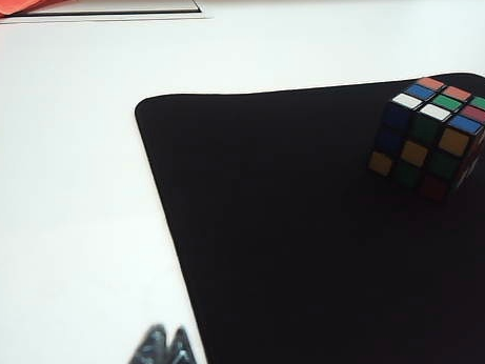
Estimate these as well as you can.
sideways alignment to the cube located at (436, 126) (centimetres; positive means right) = 14.8
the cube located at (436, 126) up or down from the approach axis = down
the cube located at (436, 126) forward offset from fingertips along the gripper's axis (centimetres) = 21.4
